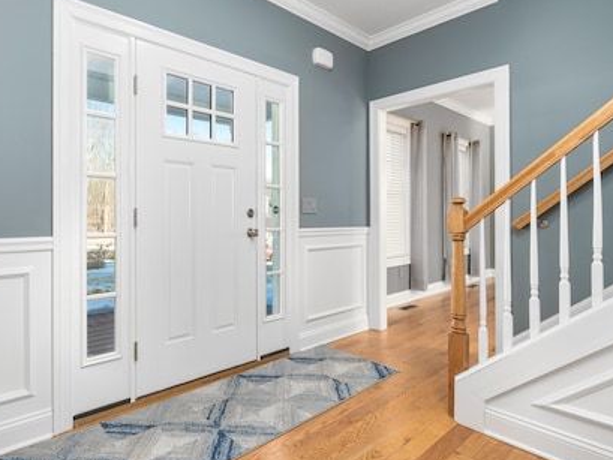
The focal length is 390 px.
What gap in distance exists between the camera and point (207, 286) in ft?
7.77

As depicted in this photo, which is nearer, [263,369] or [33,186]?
[33,186]

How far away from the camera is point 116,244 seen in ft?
6.28

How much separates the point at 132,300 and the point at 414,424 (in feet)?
5.13

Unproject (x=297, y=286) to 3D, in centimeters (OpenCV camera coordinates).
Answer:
(-9, 42, 296)

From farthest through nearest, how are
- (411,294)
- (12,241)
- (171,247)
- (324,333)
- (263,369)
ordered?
(411,294) > (324,333) > (263,369) > (171,247) > (12,241)

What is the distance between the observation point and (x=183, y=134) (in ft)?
7.22

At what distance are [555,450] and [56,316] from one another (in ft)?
7.39

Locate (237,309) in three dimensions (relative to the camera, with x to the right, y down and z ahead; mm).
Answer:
(-471, 523, 2544)

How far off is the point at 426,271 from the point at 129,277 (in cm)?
387

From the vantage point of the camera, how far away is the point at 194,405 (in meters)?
2.05

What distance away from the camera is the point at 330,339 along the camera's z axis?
10.7ft

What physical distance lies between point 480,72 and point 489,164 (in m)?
4.17

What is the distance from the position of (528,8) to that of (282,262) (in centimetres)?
237

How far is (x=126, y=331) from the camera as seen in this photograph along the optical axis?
1968mm

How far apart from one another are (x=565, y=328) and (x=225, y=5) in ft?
8.23

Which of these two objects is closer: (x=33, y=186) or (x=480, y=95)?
(x=33, y=186)

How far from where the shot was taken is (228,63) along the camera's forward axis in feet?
7.96

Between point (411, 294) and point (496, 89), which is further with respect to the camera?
point (411, 294)

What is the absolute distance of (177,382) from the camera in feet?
7.33

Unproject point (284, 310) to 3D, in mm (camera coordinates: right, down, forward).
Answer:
(-188, 594, 2900)

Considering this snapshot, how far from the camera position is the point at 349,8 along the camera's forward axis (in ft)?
10.1

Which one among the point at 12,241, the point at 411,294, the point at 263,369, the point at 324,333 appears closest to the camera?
the point at 12,241
